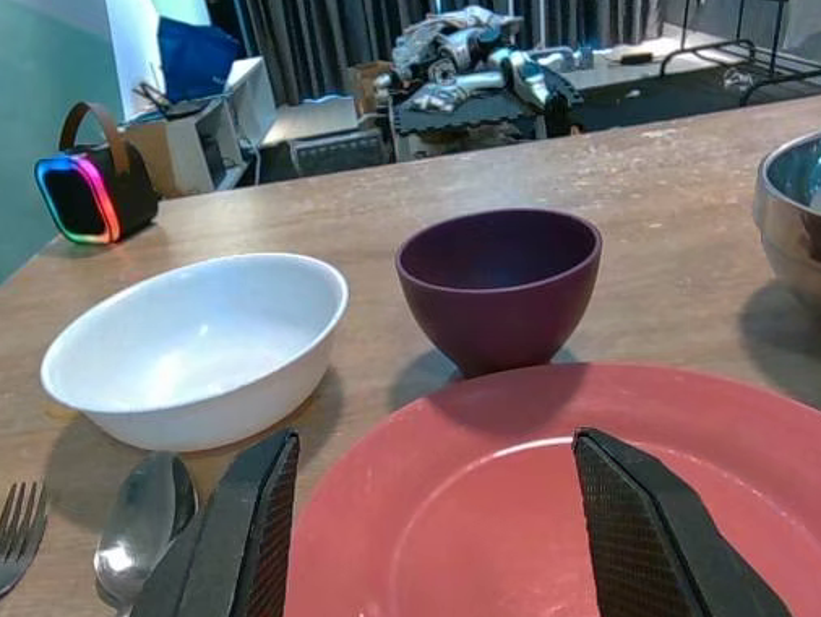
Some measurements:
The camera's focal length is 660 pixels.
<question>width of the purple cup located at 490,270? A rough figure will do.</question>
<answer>approximately 8 centimeters</answer>
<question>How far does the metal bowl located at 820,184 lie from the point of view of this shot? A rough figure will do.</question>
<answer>approximately 34 centimeters</answer>
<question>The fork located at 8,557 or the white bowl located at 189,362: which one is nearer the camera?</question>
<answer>the fork</answer>
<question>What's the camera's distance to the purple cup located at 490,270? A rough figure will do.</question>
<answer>approximately 36 centimeters</answer>
